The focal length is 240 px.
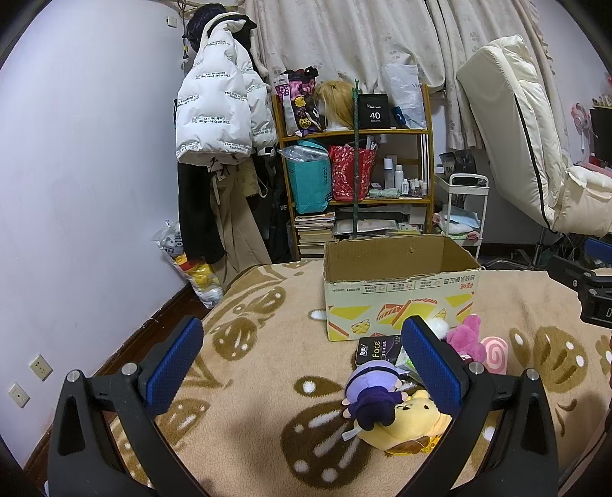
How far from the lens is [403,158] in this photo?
1.141 m

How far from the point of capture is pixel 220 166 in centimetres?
92.8

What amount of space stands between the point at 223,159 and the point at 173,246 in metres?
0.470

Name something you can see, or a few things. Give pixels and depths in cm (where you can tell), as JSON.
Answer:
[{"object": "pink swirl cushion", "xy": [495, 353]}, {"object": "pink plush bear", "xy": [465, 338], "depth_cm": 23.2}, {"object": "purple doll", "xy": [373, 397], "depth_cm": 19.7}, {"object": "yellow bear", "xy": [409, 424], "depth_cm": 17.2}, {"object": "open cardboard box", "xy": [397, 294], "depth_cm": 30.1}, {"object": "white jacket", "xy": [222, 111], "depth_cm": 68.6}]

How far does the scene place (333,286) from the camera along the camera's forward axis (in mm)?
305

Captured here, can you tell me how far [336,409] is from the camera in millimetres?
243

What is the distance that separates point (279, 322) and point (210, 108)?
2.369 feet

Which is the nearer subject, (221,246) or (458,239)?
(458,239)

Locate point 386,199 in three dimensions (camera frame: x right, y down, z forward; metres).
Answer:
(0.387, -0.230, 1.026)

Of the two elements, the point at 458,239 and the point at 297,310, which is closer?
the point at 297,310

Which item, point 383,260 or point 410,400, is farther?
point 383,260

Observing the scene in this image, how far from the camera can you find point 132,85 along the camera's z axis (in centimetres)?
71.4

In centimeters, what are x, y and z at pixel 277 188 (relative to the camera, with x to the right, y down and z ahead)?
(-13.5, -32.3, 122.2)

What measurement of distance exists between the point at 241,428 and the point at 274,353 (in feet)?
0.448

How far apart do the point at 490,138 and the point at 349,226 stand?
0.861 m

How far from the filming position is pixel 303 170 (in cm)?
97.9

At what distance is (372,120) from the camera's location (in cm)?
89.1

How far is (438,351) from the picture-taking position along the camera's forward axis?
72 millimetres
